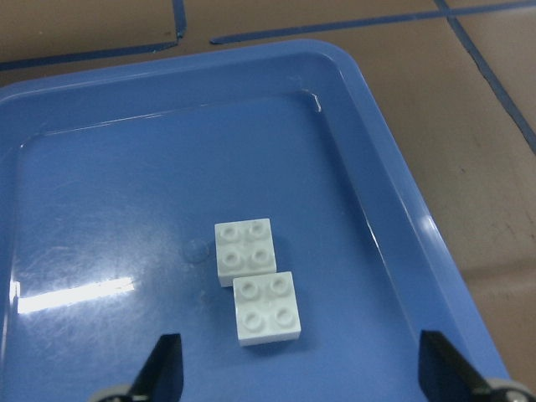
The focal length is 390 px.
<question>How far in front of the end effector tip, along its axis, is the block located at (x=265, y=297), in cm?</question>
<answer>That'd be 4.1 cm.</answer>
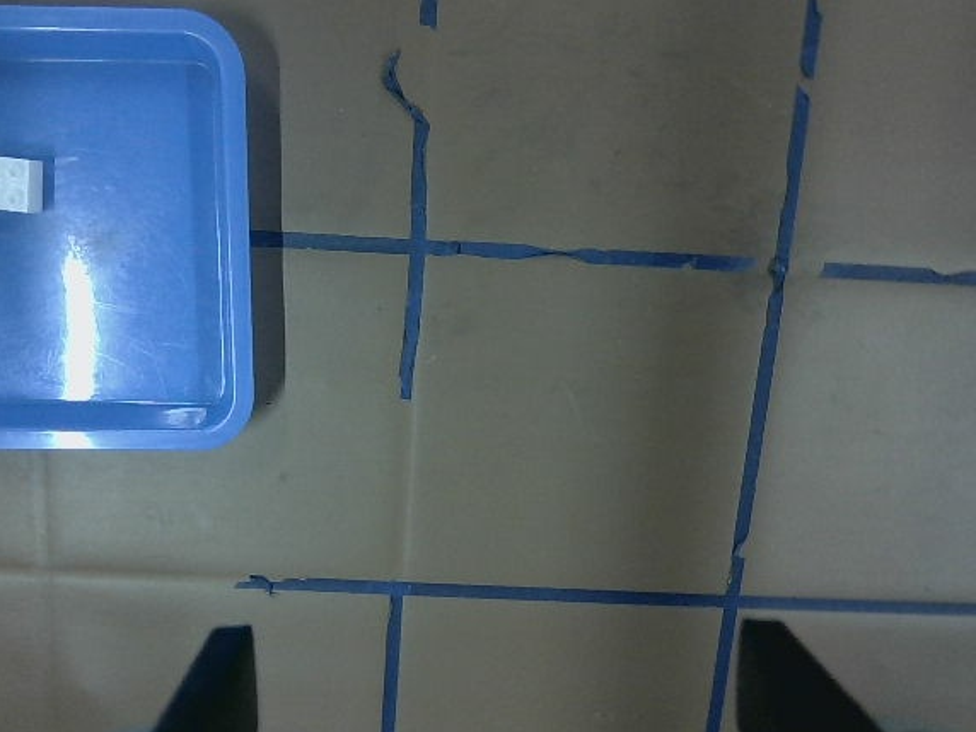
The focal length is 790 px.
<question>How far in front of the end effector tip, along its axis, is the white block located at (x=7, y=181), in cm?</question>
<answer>That'd be 32.8 cm.</answer>
